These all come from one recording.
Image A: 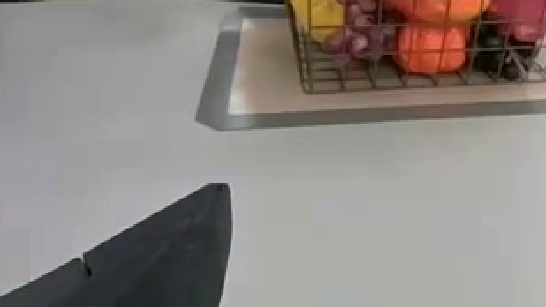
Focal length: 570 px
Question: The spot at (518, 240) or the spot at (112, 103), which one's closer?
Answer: The spot at (518, 240)

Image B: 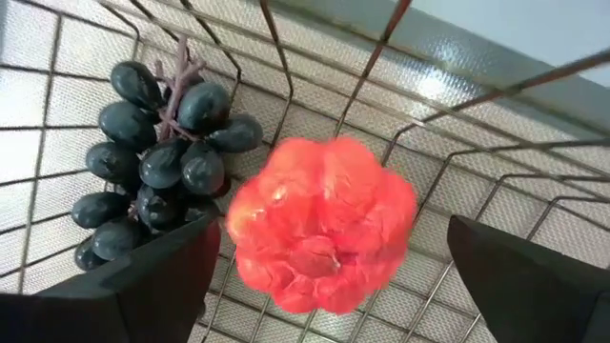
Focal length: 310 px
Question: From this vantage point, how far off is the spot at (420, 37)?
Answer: About 5.7 in

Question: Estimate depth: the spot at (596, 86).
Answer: About 5.6 in

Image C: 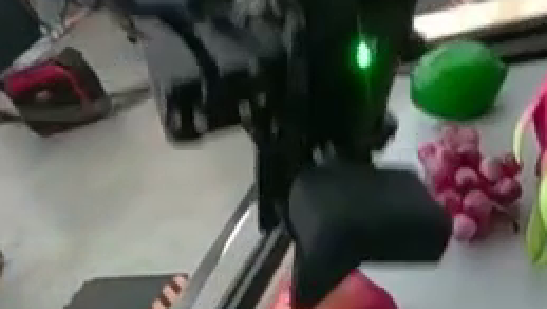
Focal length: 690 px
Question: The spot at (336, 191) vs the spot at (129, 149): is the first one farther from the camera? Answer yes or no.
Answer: No

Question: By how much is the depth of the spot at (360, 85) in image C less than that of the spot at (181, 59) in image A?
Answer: 11.2 in

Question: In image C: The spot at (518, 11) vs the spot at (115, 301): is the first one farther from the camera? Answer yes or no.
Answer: No

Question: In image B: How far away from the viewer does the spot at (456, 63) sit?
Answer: About 5.8 in

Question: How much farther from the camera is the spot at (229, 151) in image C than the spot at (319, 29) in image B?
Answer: 113.7 in

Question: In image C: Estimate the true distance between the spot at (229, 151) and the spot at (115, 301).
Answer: About 34.5 in

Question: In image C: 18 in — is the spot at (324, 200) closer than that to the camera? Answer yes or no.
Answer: Yes

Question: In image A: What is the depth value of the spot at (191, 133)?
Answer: About 18.1 in

